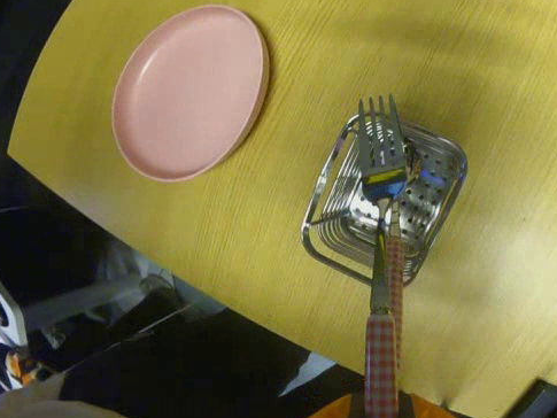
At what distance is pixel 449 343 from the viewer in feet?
0.935

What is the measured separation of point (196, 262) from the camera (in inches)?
15.67

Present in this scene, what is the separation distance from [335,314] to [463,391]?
15.1cm

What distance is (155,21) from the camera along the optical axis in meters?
0.415

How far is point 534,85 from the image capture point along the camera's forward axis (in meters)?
0.239

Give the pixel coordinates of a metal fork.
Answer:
[380, 138]

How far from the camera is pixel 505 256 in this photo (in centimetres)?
26.0

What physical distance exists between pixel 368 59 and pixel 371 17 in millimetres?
51

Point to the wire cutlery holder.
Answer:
(332, 207)

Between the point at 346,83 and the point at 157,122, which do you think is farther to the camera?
the point at 157,122

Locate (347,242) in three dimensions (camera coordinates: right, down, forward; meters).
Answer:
(0.054, 0.031, 0.293)

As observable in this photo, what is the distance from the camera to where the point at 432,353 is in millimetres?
292

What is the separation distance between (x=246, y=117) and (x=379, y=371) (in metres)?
0.271

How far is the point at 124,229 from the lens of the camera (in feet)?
1.477

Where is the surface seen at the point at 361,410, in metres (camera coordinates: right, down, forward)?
(0.025, 0.082, 0.114)

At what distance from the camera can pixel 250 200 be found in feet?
1.179

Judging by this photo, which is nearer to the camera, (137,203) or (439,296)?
(439,296)

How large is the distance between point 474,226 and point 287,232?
16.5cm

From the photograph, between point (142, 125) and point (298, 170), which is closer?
point (298, 170)

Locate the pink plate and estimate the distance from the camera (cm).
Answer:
(191, 92), 37.8 cm
